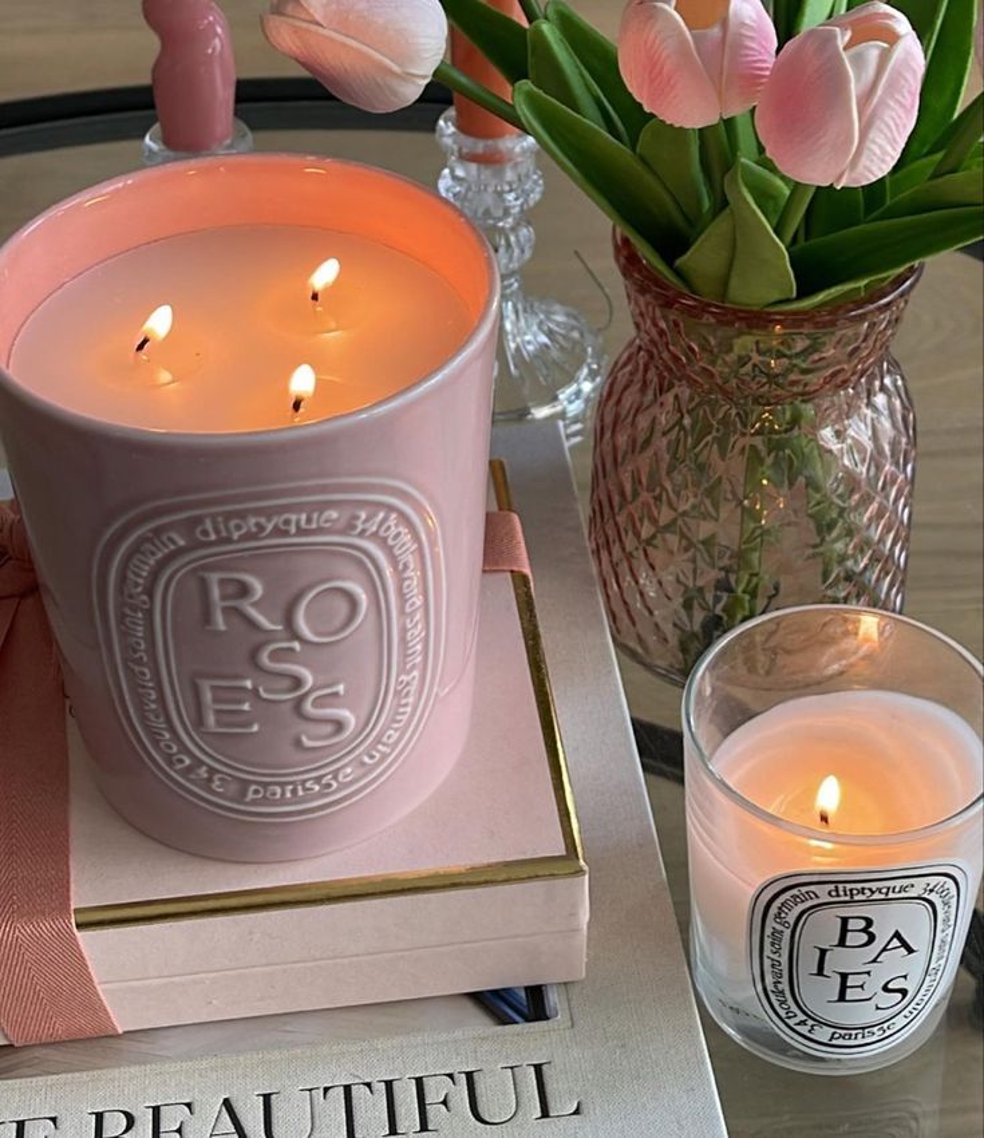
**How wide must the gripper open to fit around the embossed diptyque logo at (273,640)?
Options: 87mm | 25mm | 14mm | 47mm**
87mm

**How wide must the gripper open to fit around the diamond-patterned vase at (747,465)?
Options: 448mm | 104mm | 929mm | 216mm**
104mm

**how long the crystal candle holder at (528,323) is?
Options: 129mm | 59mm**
129mm

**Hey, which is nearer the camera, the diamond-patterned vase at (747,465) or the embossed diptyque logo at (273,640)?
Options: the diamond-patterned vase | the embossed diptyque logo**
the embossed diptyque logo

